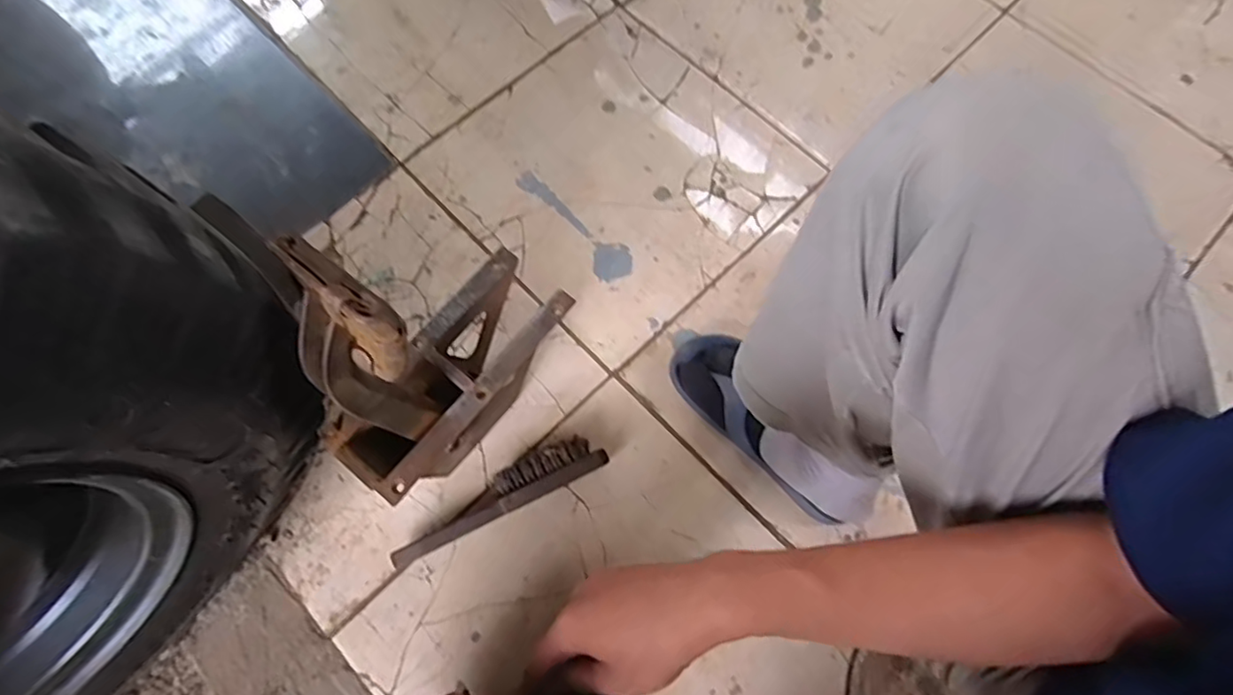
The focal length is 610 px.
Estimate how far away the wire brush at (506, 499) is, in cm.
65.5
